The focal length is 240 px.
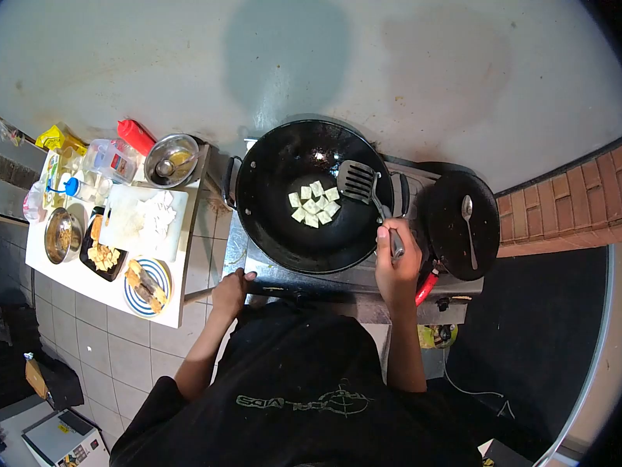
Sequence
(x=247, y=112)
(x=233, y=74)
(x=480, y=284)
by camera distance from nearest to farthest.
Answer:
(x=233, y=74) < (x=247, y=112) < (x=480, y=284)

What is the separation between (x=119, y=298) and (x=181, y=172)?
46.5 centimetres

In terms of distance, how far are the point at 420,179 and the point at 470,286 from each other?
0.345 meters

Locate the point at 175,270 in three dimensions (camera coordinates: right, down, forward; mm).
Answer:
(-400, 113, 627)

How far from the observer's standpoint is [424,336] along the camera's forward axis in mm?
1086

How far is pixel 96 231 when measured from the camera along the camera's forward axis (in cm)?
57.9

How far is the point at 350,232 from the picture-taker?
50.1 centimetres

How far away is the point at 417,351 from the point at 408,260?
17.1 cm

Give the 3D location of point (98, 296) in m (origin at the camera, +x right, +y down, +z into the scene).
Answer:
(-0.708, 0.218, 0.549)

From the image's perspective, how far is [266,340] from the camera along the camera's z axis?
14.80 inches

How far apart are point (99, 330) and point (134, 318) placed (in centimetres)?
38.6

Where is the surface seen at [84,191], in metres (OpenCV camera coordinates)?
(-0.749, -0.141, 0.521)

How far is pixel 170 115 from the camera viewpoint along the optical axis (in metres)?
0.538

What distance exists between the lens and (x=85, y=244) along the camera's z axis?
0.562 m

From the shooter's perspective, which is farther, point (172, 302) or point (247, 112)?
point (172, 302)

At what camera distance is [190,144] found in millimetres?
638

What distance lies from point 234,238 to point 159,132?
1.388 feet

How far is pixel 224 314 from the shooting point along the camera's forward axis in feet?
1.369

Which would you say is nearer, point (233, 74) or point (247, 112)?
point (233, 74)

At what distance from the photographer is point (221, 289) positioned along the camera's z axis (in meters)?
0.460

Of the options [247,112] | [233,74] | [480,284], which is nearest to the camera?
[233,74]

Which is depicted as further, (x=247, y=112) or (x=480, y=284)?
(x=480, y=284)

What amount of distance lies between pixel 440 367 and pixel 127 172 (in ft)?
6.453
